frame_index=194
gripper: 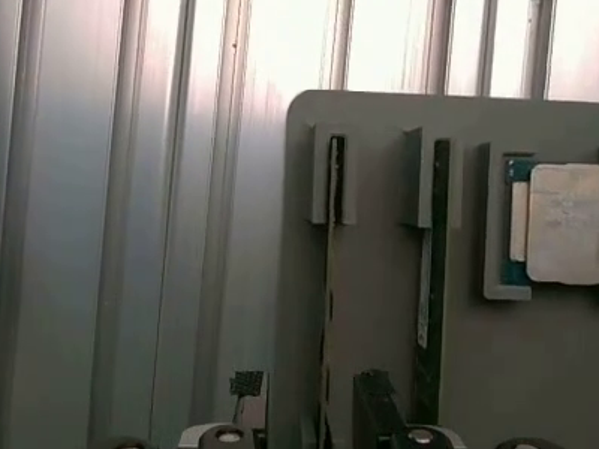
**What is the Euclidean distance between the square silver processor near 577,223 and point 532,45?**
Roughly 7.3 centimetres

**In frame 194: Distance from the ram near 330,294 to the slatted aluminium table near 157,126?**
Roughly 9.2 centimetres

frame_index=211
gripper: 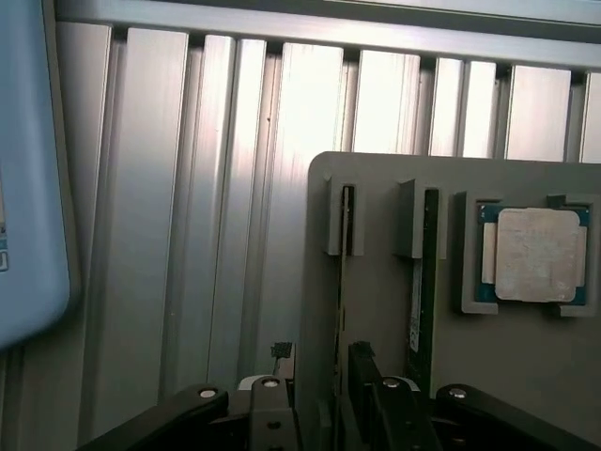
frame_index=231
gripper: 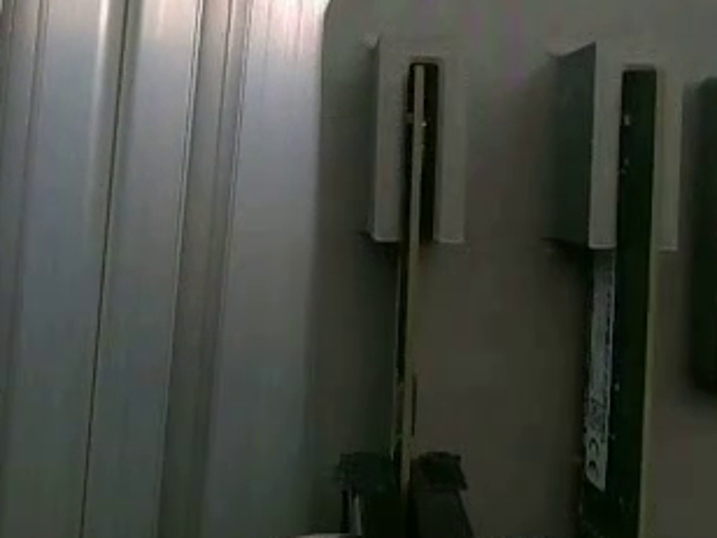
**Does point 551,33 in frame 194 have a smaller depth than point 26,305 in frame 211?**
No

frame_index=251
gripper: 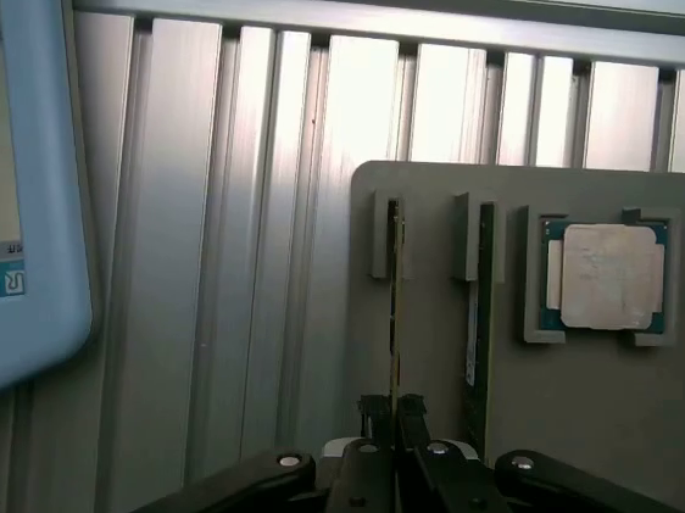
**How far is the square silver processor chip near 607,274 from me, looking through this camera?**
Roughly 19.7 centimetres

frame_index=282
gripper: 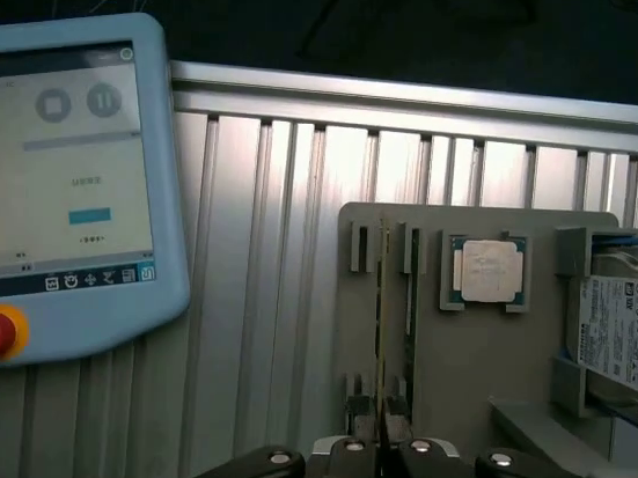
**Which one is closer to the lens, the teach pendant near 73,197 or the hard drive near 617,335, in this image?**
The hard drive

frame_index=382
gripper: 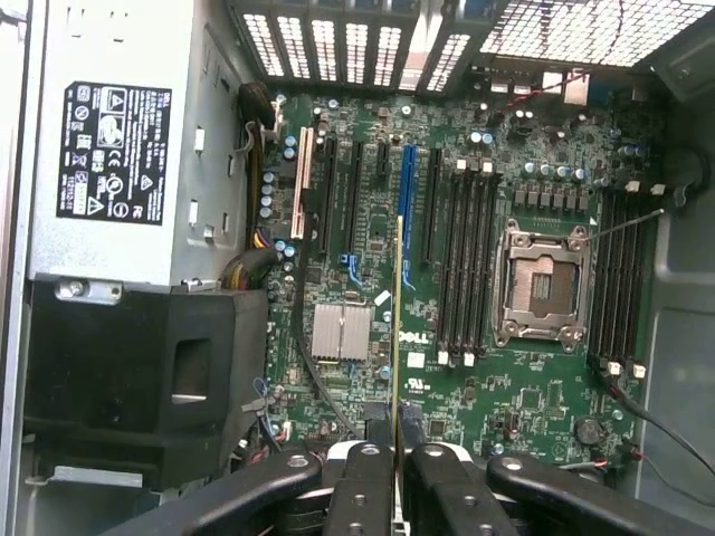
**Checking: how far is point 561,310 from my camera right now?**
Roughly 35.3 centimetres

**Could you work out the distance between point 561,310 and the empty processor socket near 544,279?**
Roughly 2.9 centimetres

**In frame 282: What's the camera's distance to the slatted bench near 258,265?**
Roughly 34.0 centimetres

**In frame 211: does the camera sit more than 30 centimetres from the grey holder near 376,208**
No

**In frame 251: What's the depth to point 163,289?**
Roughly 21.6 centimetres

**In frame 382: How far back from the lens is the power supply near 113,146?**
Roughly 20.5 centimetres

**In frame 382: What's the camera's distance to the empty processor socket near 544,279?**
Roughly 35.3 centimetres

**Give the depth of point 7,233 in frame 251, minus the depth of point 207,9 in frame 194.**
-4.1 centimetres

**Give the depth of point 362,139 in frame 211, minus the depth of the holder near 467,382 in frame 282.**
-13.8 centimetres

